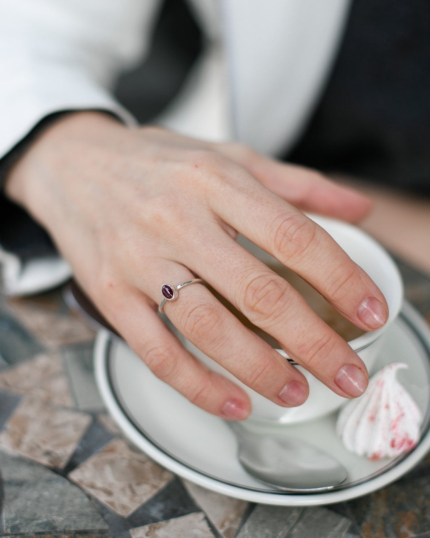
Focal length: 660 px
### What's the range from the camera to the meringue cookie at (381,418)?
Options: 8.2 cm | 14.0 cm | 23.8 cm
23.8 cm

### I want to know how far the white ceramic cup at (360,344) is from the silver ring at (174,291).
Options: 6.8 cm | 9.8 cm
6.8 cm

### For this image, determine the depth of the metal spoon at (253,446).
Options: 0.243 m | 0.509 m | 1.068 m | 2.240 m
0.243 m

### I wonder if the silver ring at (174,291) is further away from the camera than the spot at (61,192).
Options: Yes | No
No

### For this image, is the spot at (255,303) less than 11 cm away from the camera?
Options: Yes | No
No

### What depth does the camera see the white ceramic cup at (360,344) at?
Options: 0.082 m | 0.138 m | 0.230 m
0.230 m

